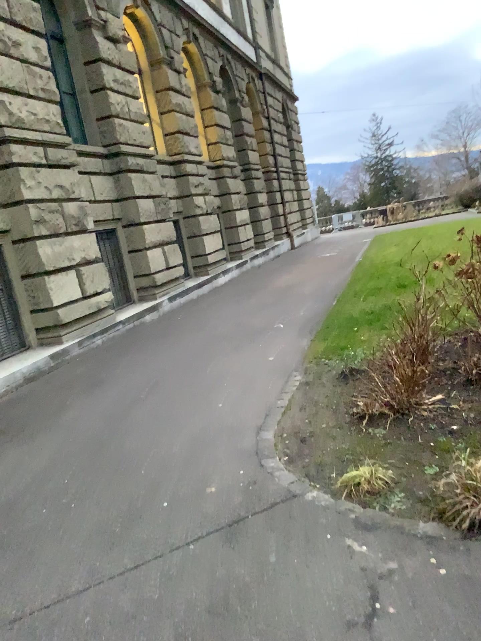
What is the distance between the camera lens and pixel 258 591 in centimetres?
223

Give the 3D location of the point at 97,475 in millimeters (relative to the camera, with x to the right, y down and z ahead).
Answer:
(-970, 1112, 3652)

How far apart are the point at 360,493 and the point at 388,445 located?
0.56 meters

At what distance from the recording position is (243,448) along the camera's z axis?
12.2 feet

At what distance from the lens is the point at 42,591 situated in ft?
8.13

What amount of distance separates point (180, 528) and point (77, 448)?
5.56 feet

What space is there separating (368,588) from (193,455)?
1795 millimetres

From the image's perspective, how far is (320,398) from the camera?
4.41 meters

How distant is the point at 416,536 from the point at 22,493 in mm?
2529

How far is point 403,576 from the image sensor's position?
217 cm

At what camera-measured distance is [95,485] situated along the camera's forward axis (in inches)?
138

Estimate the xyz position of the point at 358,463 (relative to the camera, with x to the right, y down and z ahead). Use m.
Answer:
(0.71, 0.89, 3.17)

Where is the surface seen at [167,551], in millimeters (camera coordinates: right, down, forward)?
(-352, 1170, 2627)

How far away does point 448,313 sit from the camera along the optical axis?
425 centimetres

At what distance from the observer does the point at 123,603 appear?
231 cm

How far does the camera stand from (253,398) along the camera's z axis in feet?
15.6

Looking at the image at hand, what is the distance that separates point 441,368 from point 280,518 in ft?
5.98
